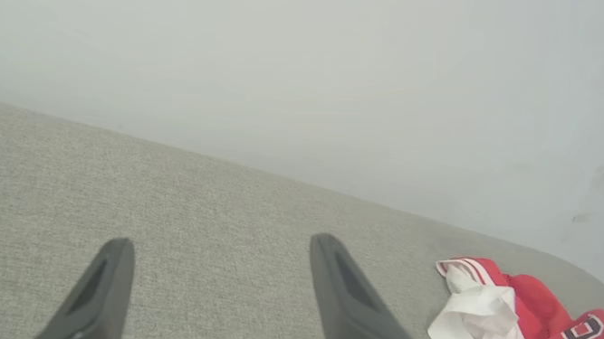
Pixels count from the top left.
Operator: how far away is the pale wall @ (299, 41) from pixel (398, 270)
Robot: ~32.7 centimeters.
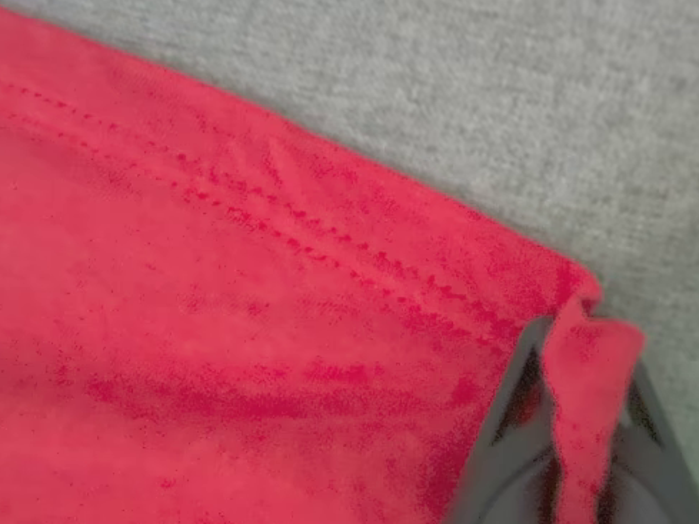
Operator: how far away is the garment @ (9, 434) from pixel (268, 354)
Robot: ~4.3 centimeters.
